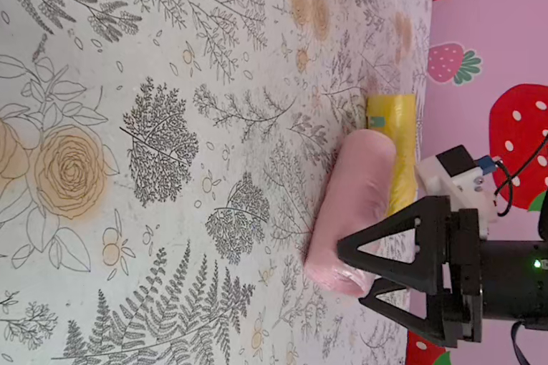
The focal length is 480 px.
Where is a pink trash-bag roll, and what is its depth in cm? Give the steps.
Position in the image: (354, 208)
Edges: (335, 292), (368, 129)
Apparent size = √((368 − 335)² + (292 − 129)²) = 166 px
True size ≈ 14.5 cm
Distance from the camera = focal length × true size / apparent size = 480 × 14.5 / 166 = 41.9 cm
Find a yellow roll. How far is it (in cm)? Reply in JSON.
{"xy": [392, 113], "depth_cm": 50.3}
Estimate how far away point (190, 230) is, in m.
0.28
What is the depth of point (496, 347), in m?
0.66
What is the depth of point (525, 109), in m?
0.70
